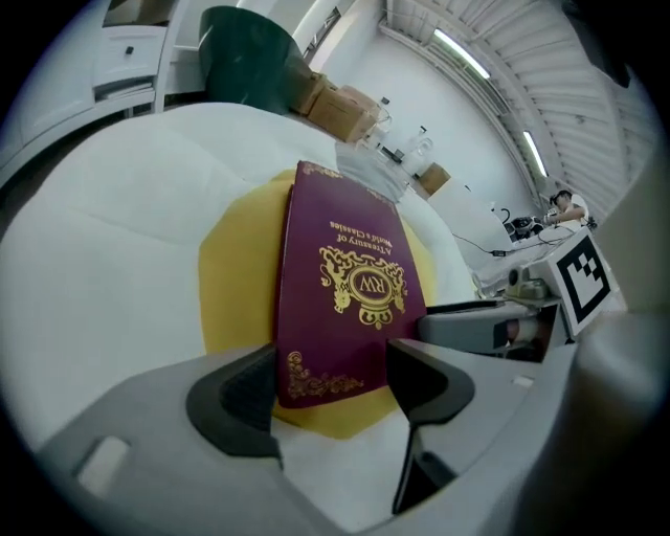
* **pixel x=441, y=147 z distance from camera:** 2.711 m.
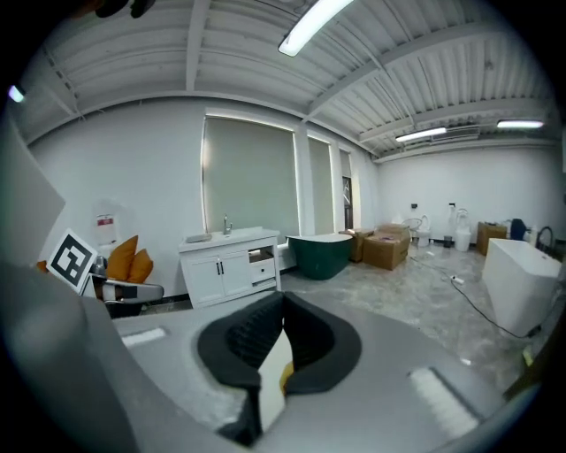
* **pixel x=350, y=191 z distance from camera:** 3.111 m.
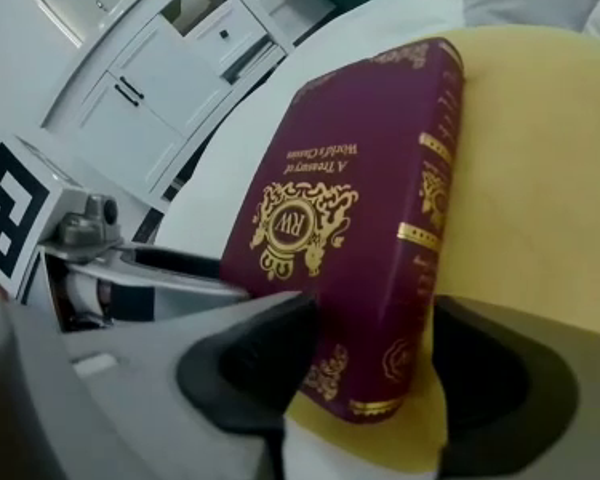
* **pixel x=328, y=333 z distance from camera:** 0.118 m.
